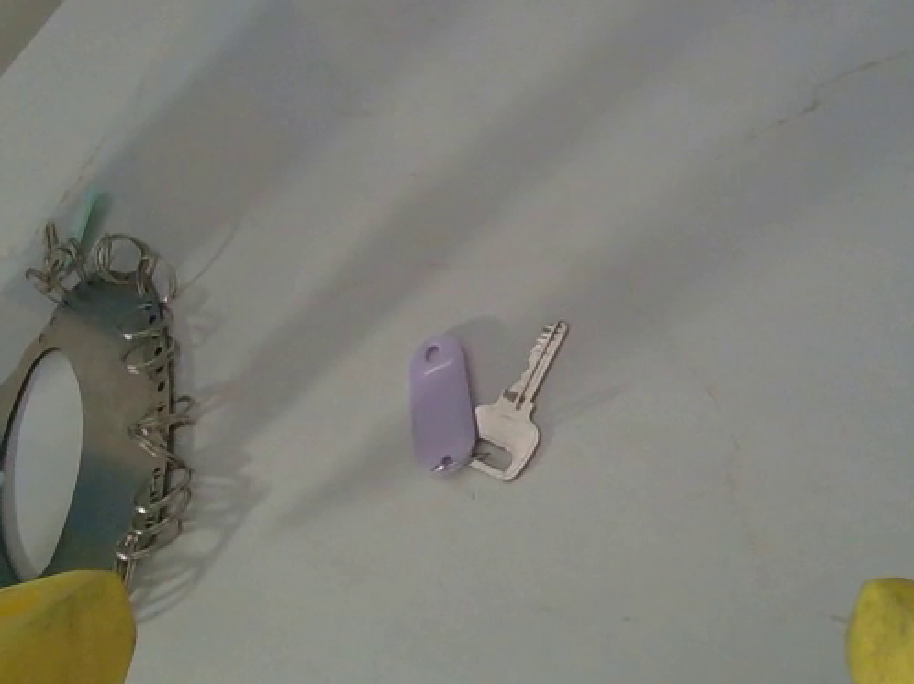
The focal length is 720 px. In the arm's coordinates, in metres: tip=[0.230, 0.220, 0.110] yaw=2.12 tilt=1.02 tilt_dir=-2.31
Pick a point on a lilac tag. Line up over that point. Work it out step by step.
Lilac tag: at (439, 406)
Spot straight below the gripper: (657, 667)
Offset right in the picture: about -0.059 m
Offset up in the picture: about 0.077 m
Picture right, in the arm's axes = (cos(yaw), sin(yaw)) = (cos(2.12), sin(2.12)) = (-0.522, 0.853)
Picture up, in the arm's axes = (-sin(yaw), cos(yaw)) = (-0.853, -0.522)
Move = offset right * picture right + offset up * picture up = -0.059 * (-0.522, 0.853) + 0.077 * (-0.853, -0.522) = (-0.035, -0.091) m
Goal = tip + move = (0.230, 0.220) + (-0.035, -0.091) = (0.195, 0.129) m
Distance to move = sqrt((-0.035)^2 + (-0.091)^2) = 0.097 m
Lined up before moving (within 0.02 m)? 0.097 >= 0.02, so no
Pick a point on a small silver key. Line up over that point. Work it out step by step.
Small silver key: at (505, 420)
Spot straight below the gripper: (657, 667)
Offset right in the picture: about -0.038 m
Offset up in the picture: about 0.070 m
Picture right, in the arm's axes = (cos(yaw), sin(yaw)) = (cos(2.12), sin(2.12)) = (-0.522, 0.853)
Picture up, in the arm's axes = (-sin(yaw), cos(yaw)) = (-0.853, -0.522)
Move = offset right * picture right + offset up * picture up = -0.038 * (-0.522, 0.853) + 0.070 * (-0.853, -0.522) = (-0.040, -0.069) m
Goal = tip + move = (0.230, 0.220) + (-0.040, -0.069) = (0.190, 0.151) m
Distance to move = sqrt((-0.040)^2 + (-0.069)^2) = 0.080 m
Lined up before moving (within 0.02 m)? 0.080 >= 0.02, so no
